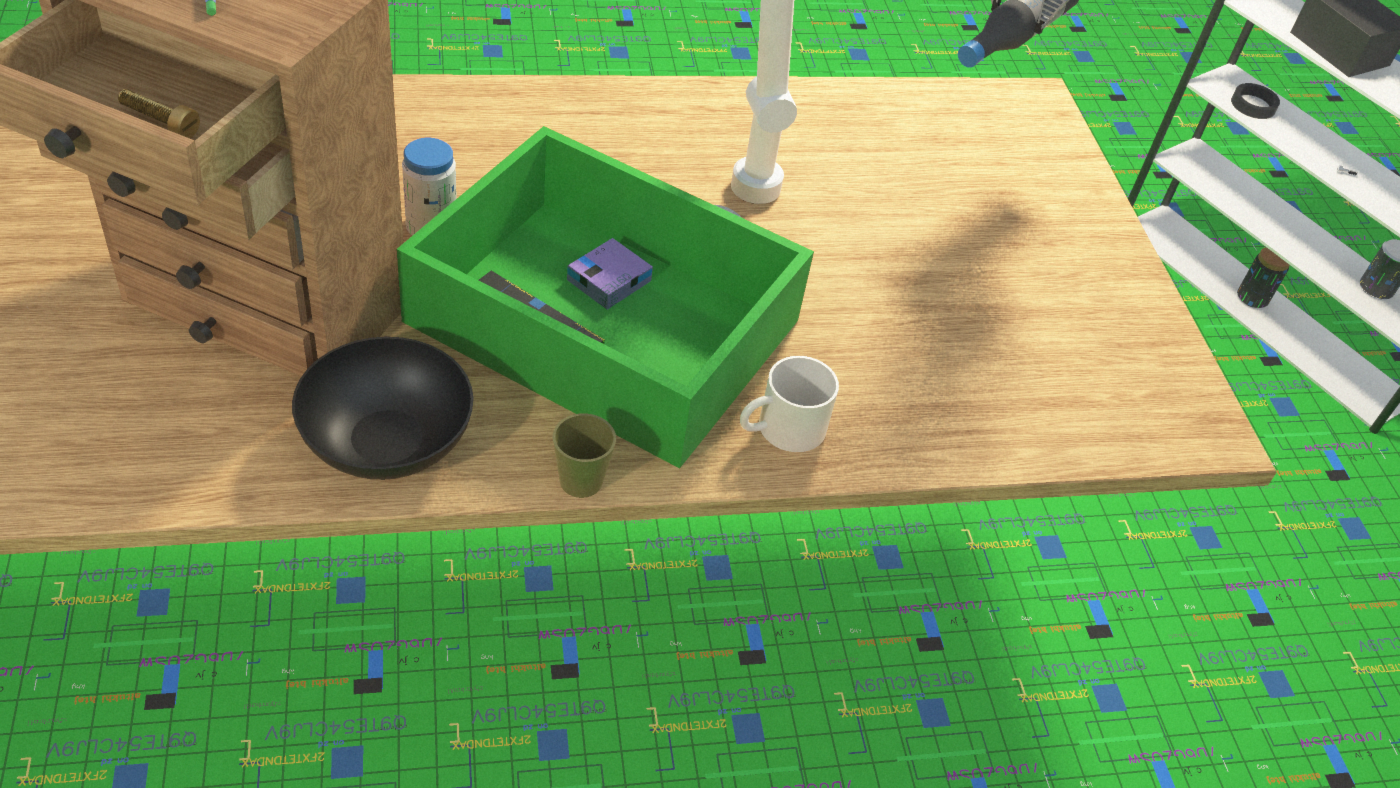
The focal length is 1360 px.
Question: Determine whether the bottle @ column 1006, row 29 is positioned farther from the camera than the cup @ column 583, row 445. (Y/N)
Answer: Y

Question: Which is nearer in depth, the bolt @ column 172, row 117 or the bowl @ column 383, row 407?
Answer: bolt

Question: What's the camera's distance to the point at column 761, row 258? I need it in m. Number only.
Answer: 1.70

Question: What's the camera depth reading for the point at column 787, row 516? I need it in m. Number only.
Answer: 2.59

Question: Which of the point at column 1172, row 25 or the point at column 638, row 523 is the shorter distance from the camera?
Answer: point at column 638, row 523

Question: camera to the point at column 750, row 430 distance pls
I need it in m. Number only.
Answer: 1.59

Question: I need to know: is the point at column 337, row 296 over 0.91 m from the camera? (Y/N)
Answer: Y

